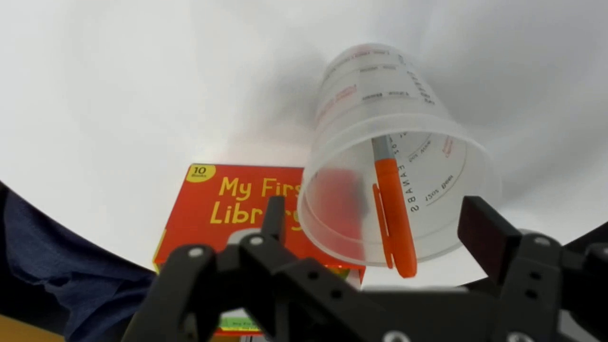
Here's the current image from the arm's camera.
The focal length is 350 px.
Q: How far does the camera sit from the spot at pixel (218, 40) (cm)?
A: It's 22.4 cm away.
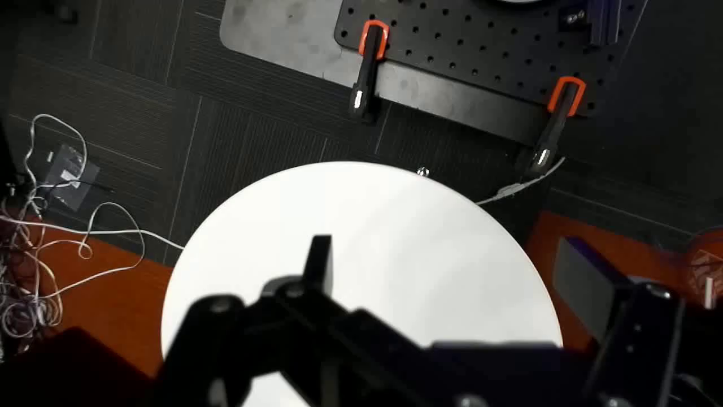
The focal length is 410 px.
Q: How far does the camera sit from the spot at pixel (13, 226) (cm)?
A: It's 150.8 cm away.
